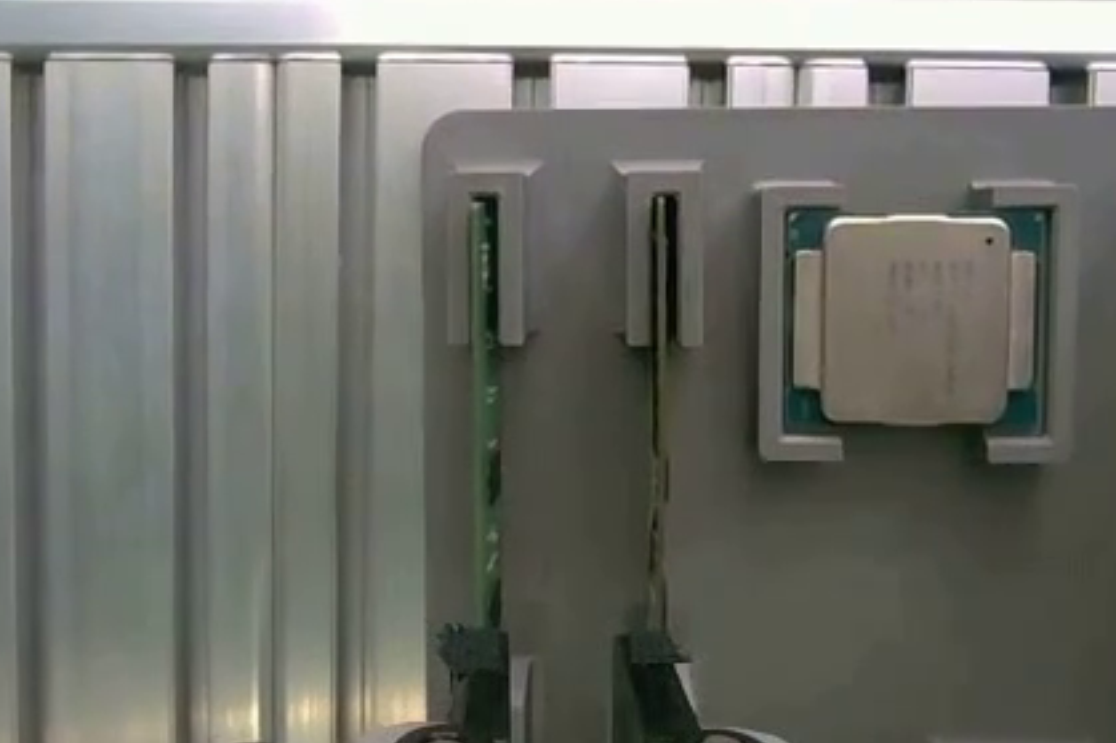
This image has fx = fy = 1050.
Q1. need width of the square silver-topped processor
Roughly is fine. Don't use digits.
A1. four centimetres

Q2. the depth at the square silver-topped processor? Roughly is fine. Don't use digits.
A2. twenty-two centimetres

